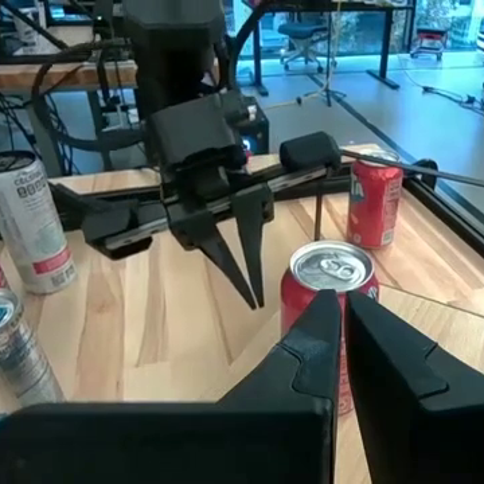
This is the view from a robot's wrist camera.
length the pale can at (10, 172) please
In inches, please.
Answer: 6.3 inches
